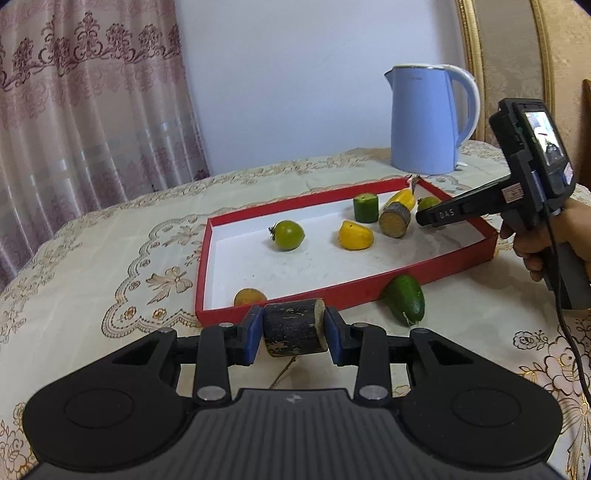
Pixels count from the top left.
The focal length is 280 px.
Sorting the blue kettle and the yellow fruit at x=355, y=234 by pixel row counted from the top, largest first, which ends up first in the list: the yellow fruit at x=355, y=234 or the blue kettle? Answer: the yellow fruit
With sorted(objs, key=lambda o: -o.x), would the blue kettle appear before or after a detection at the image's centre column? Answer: before
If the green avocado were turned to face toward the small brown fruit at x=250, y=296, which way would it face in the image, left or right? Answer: left
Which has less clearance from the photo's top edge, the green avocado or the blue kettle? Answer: the blue kettle
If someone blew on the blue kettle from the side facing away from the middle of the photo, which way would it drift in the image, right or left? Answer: left
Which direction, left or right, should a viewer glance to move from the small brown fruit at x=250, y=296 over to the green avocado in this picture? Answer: right
